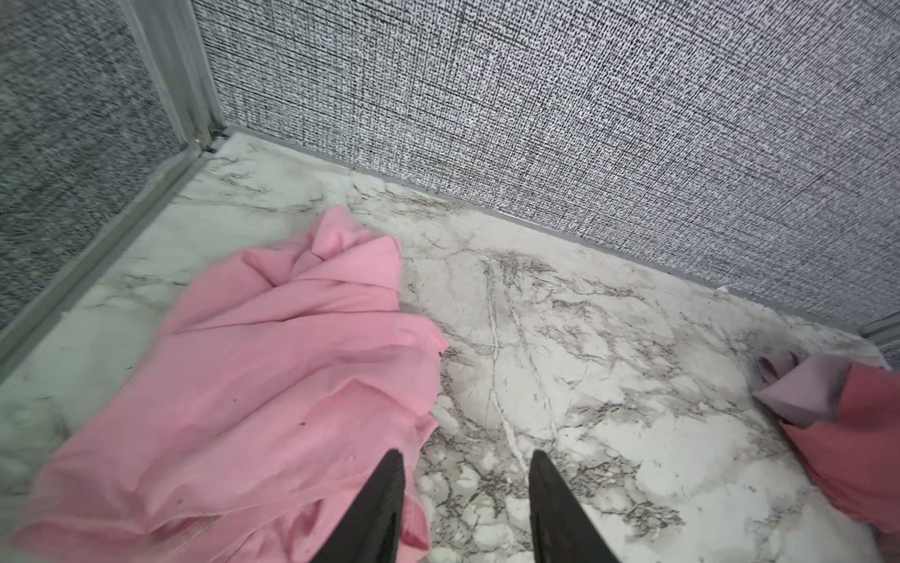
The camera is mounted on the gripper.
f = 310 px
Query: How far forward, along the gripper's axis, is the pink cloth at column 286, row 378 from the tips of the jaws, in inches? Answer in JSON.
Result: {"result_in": 4.7}
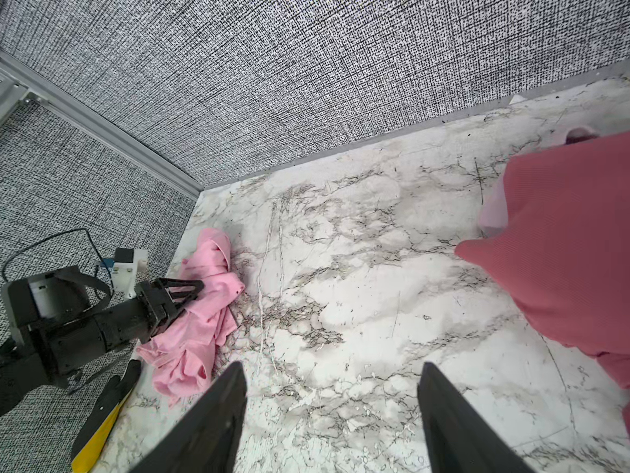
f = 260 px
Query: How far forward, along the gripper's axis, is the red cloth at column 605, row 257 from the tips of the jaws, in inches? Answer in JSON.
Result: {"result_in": 3.4}
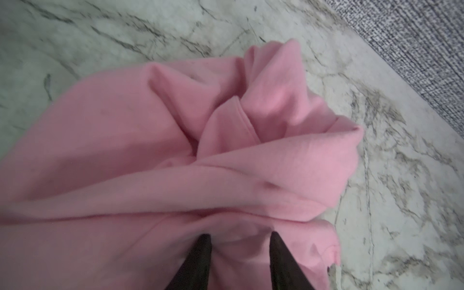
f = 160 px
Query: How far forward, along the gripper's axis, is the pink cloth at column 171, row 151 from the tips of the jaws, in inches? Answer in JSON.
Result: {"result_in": 1.1}
